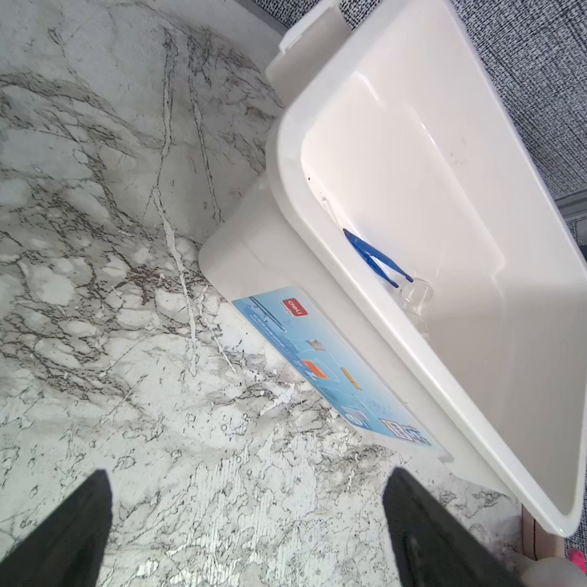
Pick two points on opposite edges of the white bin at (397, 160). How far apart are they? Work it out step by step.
Physical span ≈ 28.0 cm
Edges: (281, 51), (510, 491)
Apparent span = √((510 - 281)² + (491 - 51)²) = 496 px
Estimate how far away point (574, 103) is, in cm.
49.2
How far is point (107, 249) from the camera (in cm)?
26.1
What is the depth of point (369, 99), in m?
0.297
